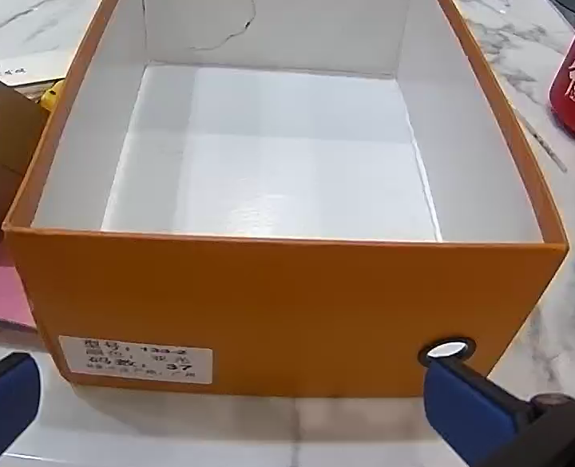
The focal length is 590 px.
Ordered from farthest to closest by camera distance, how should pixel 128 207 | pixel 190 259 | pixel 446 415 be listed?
pixel 128 207 > pixel 190 259 > pixel 446 415

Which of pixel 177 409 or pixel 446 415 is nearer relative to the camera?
pixel 446 415

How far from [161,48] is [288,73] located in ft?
0.360

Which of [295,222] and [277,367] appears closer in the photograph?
[277,367]

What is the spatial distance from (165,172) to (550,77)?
15.01 inches

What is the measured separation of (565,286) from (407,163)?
0.468 ft

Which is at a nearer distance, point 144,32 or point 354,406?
point 354,406

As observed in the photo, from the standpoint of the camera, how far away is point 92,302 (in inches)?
9.20

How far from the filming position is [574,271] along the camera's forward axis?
1.167ft

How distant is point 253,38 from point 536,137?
0.248 meters

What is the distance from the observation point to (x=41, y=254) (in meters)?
0.213

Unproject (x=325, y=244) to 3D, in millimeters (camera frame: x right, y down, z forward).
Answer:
(14, 4, 214)

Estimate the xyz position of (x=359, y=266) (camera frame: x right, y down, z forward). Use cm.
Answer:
(2.7, 1.2, 22.3)

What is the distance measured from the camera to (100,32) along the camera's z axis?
327mm

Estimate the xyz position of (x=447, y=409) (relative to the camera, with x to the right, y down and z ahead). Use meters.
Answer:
(0.034, 0.037, 0.117)

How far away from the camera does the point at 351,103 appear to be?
467mm

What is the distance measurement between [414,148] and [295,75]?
0.129 m

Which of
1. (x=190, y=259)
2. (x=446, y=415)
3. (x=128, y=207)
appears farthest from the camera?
(x=128, y=207)

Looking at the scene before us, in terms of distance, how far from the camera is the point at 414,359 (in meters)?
0.268

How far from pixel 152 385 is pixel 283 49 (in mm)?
310

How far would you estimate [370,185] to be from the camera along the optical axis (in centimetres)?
40.1

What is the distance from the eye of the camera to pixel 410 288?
233 mm

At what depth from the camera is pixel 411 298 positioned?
23.7cm
